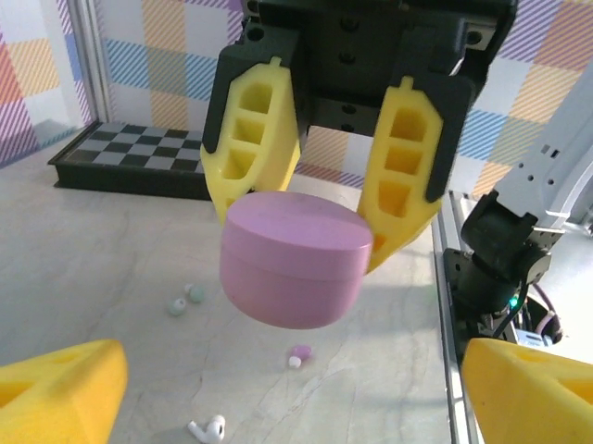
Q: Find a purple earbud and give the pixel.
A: column 297, row 355
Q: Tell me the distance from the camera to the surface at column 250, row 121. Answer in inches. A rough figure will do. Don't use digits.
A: Five inches.
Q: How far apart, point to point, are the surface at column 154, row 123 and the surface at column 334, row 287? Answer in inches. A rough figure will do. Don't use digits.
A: Thirty-three inches.
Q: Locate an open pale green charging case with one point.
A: Open pale green charging case not visible.
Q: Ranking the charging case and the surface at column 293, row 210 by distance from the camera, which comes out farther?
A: The surface at column 293, row 210.
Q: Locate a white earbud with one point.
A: column 208, row 428
